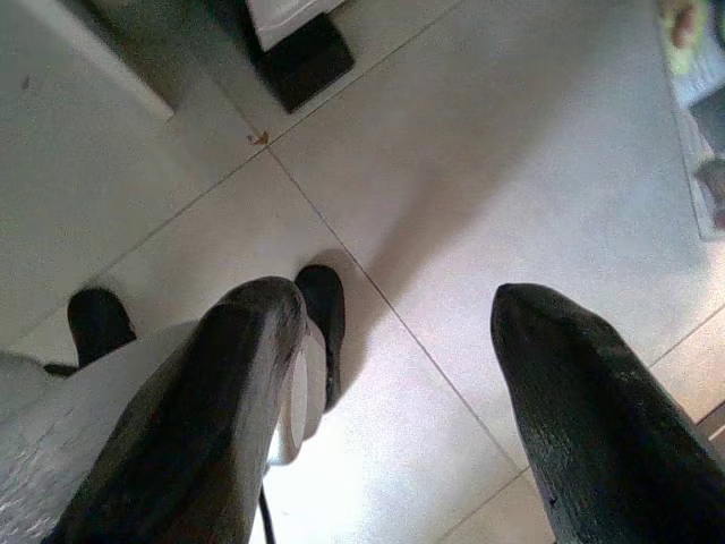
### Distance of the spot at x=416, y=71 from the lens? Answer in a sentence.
That's 62.2 cm.

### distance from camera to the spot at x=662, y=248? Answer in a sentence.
It's about 66.6 cm away.

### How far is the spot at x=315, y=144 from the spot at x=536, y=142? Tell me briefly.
Estimated: 30.7 cm.

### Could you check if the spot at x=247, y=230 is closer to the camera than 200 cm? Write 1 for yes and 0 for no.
1

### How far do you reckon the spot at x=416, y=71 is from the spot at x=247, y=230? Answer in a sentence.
I get 31.2 cm.

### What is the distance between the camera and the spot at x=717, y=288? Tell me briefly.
Maybe 68.3 cm.

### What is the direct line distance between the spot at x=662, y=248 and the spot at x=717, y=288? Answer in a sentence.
My estimate is 11.2 cm.

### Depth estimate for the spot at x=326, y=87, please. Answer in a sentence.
It's roughly 60.5 cm from the lens.

